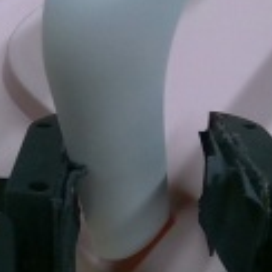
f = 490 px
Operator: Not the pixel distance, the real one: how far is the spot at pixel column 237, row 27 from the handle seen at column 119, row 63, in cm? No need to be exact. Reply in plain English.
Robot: The estimated distance from the handle seen at column 119, row 63 to the spot at pixel column 237, row 27 is 9 cm.
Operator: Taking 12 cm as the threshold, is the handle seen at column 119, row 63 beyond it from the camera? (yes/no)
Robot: No.
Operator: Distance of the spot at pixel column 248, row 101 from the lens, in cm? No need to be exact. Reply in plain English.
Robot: The camera depth at the spot at pixel column 248, row 101 is 14 cm.
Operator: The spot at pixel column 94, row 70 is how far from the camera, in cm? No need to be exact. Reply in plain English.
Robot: The z-distance from the camera to the spot at pixel column 94, row 70 is 7 cm.
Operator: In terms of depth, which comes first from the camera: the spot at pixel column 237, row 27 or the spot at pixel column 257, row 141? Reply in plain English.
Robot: Of the spot at pixel column 237, row 27 and the spot at pixel column 257, row 141, the camera is closer to the spot at pixel column 257, row 141.
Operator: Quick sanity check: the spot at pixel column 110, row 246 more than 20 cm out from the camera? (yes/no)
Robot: No.
